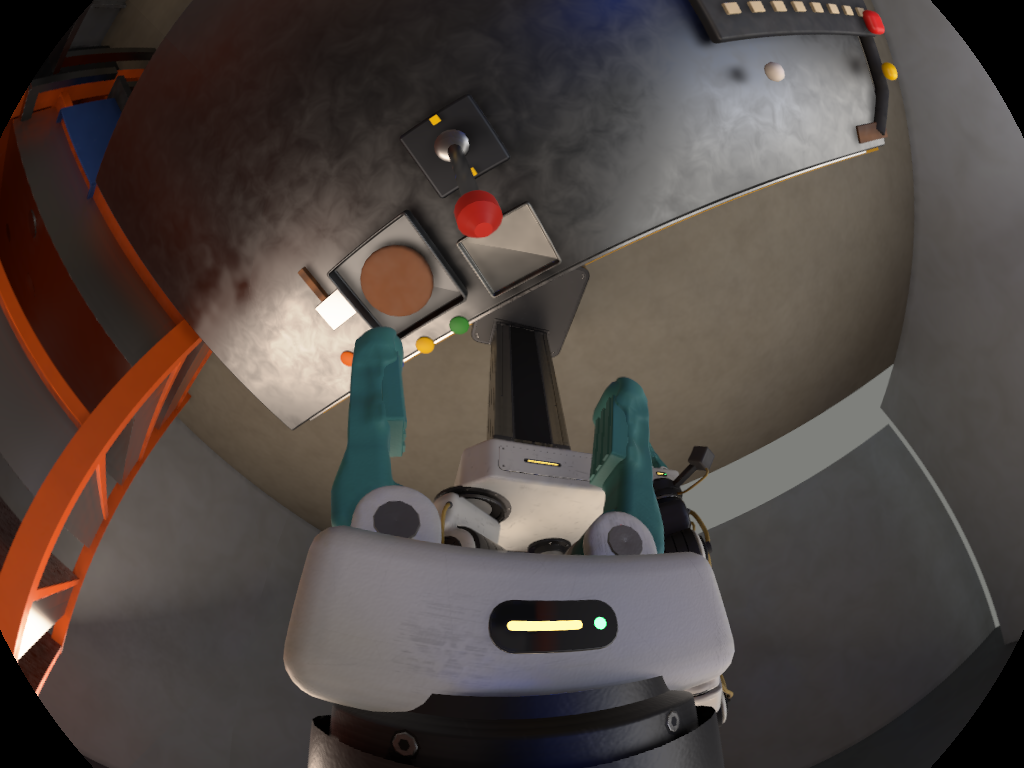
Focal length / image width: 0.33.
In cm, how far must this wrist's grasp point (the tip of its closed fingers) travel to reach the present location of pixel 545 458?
43.3

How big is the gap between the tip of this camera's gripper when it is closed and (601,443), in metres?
0.04

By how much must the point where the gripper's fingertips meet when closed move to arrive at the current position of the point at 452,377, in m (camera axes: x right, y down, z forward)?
(-0.330, -0.033, 1.769)

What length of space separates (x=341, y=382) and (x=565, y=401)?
55.99 inches

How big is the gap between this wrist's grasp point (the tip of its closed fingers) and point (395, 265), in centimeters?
59.7

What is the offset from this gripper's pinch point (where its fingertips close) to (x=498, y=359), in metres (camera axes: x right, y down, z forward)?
(-0.044, -0.082, 1.063)

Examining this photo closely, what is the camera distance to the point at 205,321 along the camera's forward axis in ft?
2.24

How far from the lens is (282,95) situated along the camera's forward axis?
0.39 m

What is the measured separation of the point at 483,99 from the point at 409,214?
0.26m

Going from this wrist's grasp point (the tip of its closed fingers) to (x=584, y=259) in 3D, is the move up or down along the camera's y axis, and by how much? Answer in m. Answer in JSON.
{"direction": "up", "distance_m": 0.251}

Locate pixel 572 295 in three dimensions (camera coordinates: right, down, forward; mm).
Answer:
(245, -359, 1343)

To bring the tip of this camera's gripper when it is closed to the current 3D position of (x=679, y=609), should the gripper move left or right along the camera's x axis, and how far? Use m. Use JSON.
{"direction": "right", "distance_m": 0.030}

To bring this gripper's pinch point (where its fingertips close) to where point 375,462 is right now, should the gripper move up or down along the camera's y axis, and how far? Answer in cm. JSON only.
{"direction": "down", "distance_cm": 2.1}

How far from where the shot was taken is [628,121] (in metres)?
0.48

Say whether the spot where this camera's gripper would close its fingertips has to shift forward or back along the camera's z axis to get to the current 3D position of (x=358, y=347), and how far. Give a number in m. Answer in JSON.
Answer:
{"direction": "back", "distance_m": 0.025}

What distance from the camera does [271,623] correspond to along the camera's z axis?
2042mm

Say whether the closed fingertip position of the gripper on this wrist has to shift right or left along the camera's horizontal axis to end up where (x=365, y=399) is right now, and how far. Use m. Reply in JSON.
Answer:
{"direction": "left", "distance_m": 0.037}

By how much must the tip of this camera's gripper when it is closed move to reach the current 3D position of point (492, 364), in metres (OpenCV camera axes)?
(-0.069, -0.069, 1.131)

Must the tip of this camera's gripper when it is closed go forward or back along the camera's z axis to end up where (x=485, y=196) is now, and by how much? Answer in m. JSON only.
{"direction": "forward", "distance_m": 0.236}

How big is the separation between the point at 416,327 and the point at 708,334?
169.9 cm
